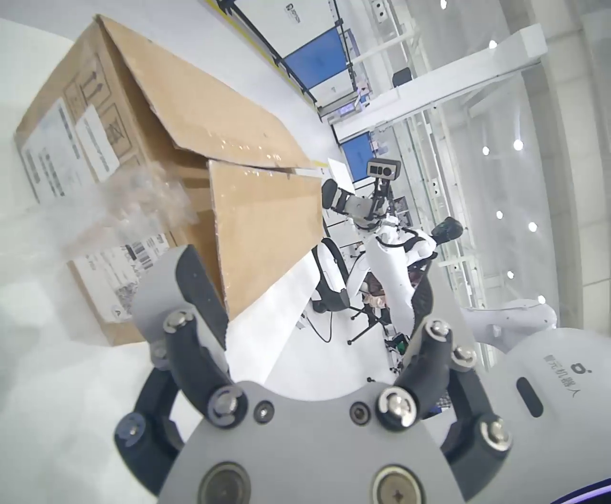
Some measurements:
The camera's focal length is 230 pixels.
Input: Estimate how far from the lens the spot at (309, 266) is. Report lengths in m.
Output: around 0.785 m
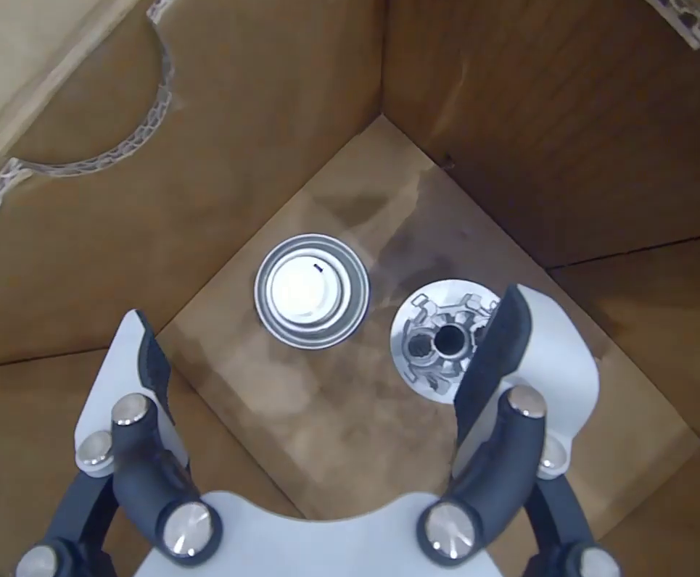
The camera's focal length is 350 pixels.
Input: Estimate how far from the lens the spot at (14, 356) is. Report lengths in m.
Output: around 0.134 m
